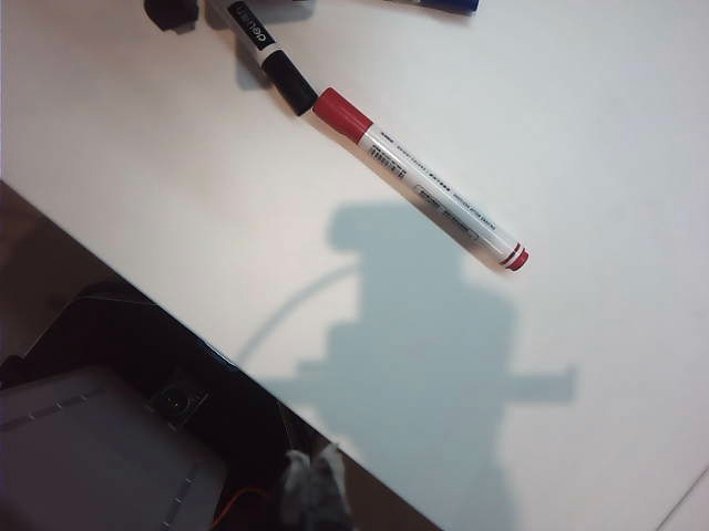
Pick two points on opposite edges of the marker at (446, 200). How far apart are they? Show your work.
Physical size: about 14.2 cm
Opposite edges: (320, 97), (523, 262)
Size in the image = sqrt((523 - 320)^2 + (262 - 97)^2) = 262 px
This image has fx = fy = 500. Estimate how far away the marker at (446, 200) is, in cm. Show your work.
Depth = focal length * physical size / size in the image = 500 * 14.2 / 262 = 27.1 cm
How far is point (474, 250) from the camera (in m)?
0.290
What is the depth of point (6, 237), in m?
1.077
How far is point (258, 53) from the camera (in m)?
0.273
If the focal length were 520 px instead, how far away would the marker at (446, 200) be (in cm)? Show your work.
Depth = focal length * physical size / size in the image = 520 * 14.2 / 262 = 28.2 cm
